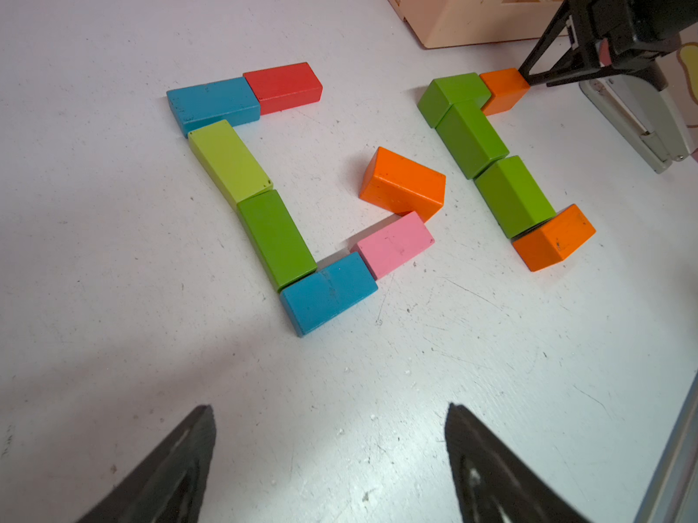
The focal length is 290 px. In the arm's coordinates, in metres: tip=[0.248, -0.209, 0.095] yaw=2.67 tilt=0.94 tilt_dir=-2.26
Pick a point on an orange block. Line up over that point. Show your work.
Orange block: at (400, 186)
Going straight down, the gripper lands at: (287, 414)
Offset right in the picture ≈ 0.071 m
Offset up in the picture ≈ 0.141 m
Picture right, in the arm's axes = (cos(yaw), sin(yaw)) = (cos(2.67), sin(2.67)) = (-0.891, 0.454)
Picture up, in the arm's axes = (-sin(yaw), cos(yaw)) = (-0.454, -0.891)
Move = offset right · picture right + offset up · picture up = 0.071 · (-0.891, 0.454) + 0.141 · (-0.454, -0.891) = (-0.127, -0.093) m
Goal = tip + move = (0.248, -0.209) + (-0.127, -0.093) = (0.121, -0.302) m
Length of the move = √((-0.127)² + (-0.093)²) = 0.157 m
Lined up to begin with (within 0.02 m)? 0.157 ≥ 0.02, so no
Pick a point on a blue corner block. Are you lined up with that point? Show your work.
Blue corner block: at (316, 298)
Going straight down, the gripper lands at: (287, 414)
Offset right in the picture ≈ 0.012 m
Offset up in the picture ≈ 0.060 m
Picture right, in the arm's axes = (cos(yaw), sin(yaw)) = (cos(2.67), sin(2.67)) = (-0.891, 0.454)
Picture up, in the arm's axes = (-sin(yaw), cos(yaw)) = (-0.454, -0.891)
Move = offset right · picture right + offset up · picture up = 0.012 · (-0.891, 0.454) + 0.060 · (-0.454, -0.891) = (-0.038, -0.048) m
Goal = tip + move = (0.248, -0.209) + (-0.038, -0.048) = (0.210, -0.257) m
Length of the move = √((-0.038)² + (-0.048)²) = 0.061 m
Lined up (within 0.02 m)? 0.061 ≥ 0.02, so no
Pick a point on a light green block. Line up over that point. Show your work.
Light green block: at (519, 205)
Going straight down, the gripper lands at: (287, 414)
Offset right in the picture ≈ 0.186 m
Offset up in the picture ≈ 0.148 m
Picture right, in the arm's axes = (cos(yaw), sin(yaw)) = (cos(2.67), sin(2.67)) = (-0.891, 0.454)
Picture up, in the arm's axes = (-sin(yaw), cos(yaw)) = (-0.454, -0.891)
Move = offset right · picture right + offset up · picture up = 0.186 · (-0.891, 0.454) + 0.148 · (-0.454, -0.891) = (-0.233, -0.047) m
Goal = tip + move = (0.248, -0.209) + (-0.233, -0.047) = (0.015, -0.256) m
Length of the move = √((-0.233)² + (-0.047)²) = 0.238 m
Lined up to begin with (within 0.02 m)? 0.238 ≥ 0.02, so no
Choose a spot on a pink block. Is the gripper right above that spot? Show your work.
Pink block: at (397, 242)
Going straight down, the gripper lands at: (287, 414)
Offset right in the picture ≈ 0.073 m
Offset up in the picture ≈ 0.104 m
Picture right, in the arm's axes = (cos(yaw), sin(yaw)) = (cos(2.67), sin(2.67)) = (-0.891, 0.454)
Picture up, in the arm's axes = (-sin(yaw), cos(yaw)) = (-0.454, -0.891)
Move = offset right · picture right + offset up · picture up = 0.073 · (-0.891, 0.454) + 0.104 · (-0.454, -0.891) = (-0.112, -0.060) m
Goal = tip + move = (0.248, -0.209) + (-0.112, -0.060) = (0.136, -0.269) m
Length of the move = √((-0.112)² + (-0.060)²) = 0.127 m
Lined up (within 0.02 m)? 0.127 ≥ 0.02, so no
